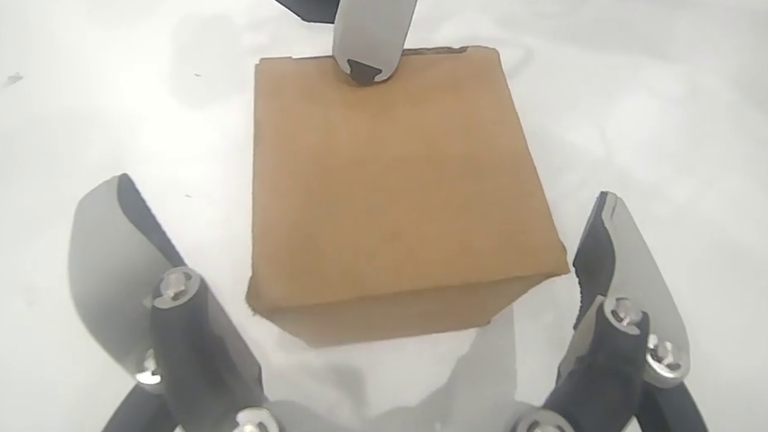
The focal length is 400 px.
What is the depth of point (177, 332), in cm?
7.0
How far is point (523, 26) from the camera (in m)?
0.26
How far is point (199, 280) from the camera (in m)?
0.08
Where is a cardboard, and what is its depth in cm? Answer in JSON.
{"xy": [402, 207], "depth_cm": 10.9}
